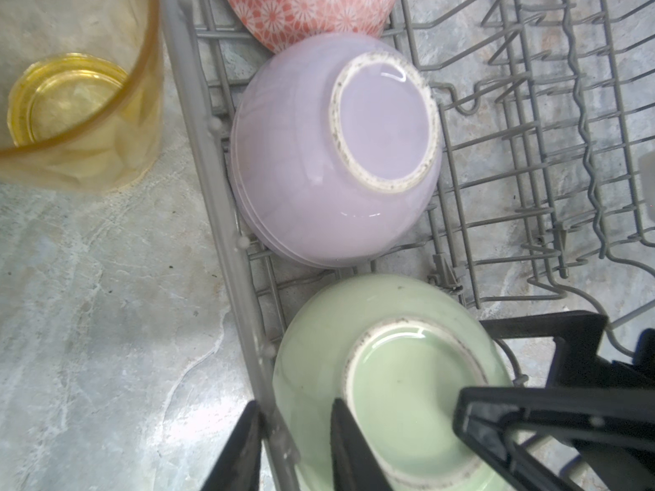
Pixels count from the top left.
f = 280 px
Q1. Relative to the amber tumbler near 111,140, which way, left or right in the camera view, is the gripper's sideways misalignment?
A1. right

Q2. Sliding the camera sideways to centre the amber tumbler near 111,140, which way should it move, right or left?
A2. left

